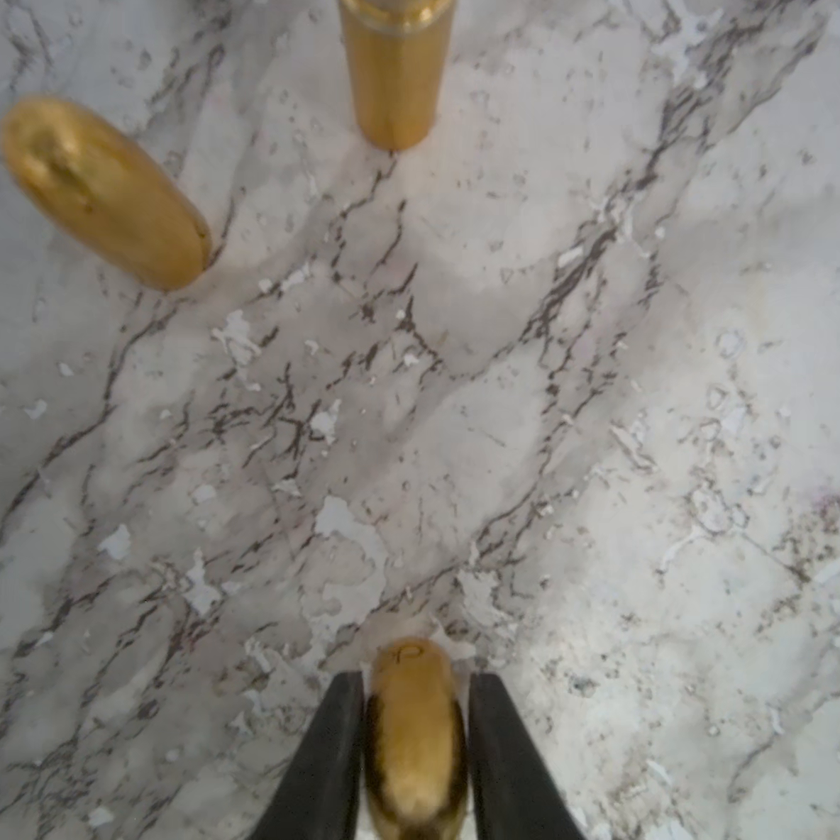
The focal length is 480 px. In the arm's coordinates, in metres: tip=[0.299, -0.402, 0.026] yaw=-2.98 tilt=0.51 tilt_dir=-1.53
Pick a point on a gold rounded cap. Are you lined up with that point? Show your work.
Gold rounded cap: at (413, 733)
Where the gripper would land: (412, 692)
Error right in the picture ~ -0.001 m
Error up in the picture ~ 0.001 m
Picture right, in the arm's axes = (cos(yaw), sin(yaw)) = (cos(-2.98), sin(-2.98)) = (-0.987, -0.161)
Picture up, in the arm's axes = (-sin(yaw), cos(yaw)) = (0.161, -0.987)
Move = error right * picture right + error up * picture up = -0.001 * (-0.987, -0.161) + 0.001 * (0.161, -0.987) = (0.001, -0.001) m
New position = tip + move = (0.299, -0.402) + (0.001, -0.001) = (0.300, -0.403) m
Length of the move = sqrt(0.001**2 + (-0.001)**2) = 0.001 m
Lined up (within 0.02 m)? 0.001 < 0.02, so yes
